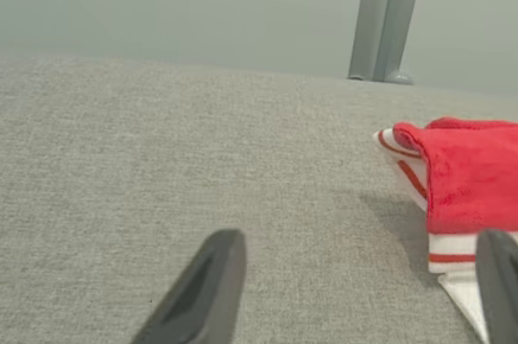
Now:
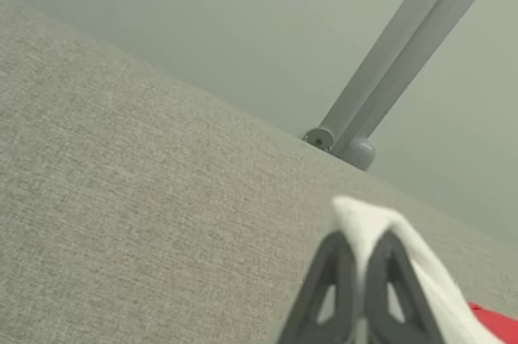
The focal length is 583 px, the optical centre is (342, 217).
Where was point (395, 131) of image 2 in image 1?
[421, 50]
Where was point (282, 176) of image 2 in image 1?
[285, 100]
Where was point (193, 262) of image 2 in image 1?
[206, 182]
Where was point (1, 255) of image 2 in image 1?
[34, 218]
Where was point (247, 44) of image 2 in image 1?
[251, 27]
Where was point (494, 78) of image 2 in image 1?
out of view
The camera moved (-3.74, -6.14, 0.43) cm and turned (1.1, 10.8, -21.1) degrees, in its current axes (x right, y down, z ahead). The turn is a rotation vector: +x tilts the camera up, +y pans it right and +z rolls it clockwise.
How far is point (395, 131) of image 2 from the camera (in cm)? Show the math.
Match in image 1: (421, 50)
Lens distortion: small
Without the rotation = (421, 50) rotated by (-1.1, -10.8, 21.1) degrees = (364, 83)
Parallax in y = 83 - 131 = -48 px
Pixels from centre = 83 - 217 = -134 px
Depth = (focal length * move down - pixels from centre * move ahead) / parallax = (583 * (-6.14) - (-134) * 0.43) / (-48) = (-3579.62 - (-57.62)) / (-48) = -3522 / (-48) = 73.4 cm
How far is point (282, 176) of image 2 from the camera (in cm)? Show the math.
Match in image 1: (285, 100)
Lens distortion: small
Without the rotation = (285, 100) rotated by (-1.1, -10.8, 21.1) degrees = (220, 75)
Parallax in y = 75 - 176 = -101 px
Pixels from centre = 75 - 217 = -142 px
Depth = (focal length * move down - pixels from centre * move ahead) / parallax = (583 * (-6.14) - (-142) * 0.43) / (-101) = (-3579.62 - (-61.06)) / (-101) = -3518.56 / (-101) = 34.8 cm
